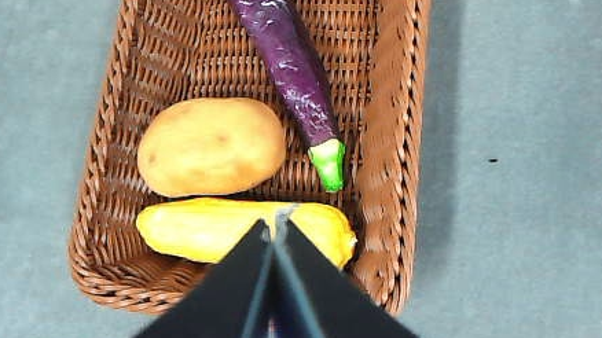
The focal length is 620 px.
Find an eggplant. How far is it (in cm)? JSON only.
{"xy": [282, 59], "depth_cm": 38.4}
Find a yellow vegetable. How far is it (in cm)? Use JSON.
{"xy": [216, 230], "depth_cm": 35.8}
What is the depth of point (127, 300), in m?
0.337
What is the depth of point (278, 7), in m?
0.391
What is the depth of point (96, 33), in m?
0.475
